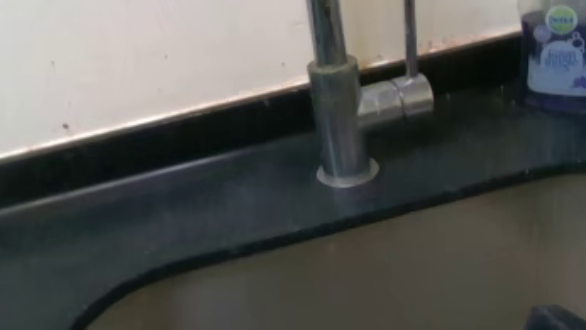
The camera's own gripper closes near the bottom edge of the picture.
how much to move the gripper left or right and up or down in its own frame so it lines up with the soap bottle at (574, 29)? 23.5 cm to the right, then 5.4 cm down
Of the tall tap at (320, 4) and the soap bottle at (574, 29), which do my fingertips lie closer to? the tall tap
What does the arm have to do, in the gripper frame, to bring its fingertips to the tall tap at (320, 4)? 4.1 cm to the right, then 2.6 cm down, then 29.4 cm forward
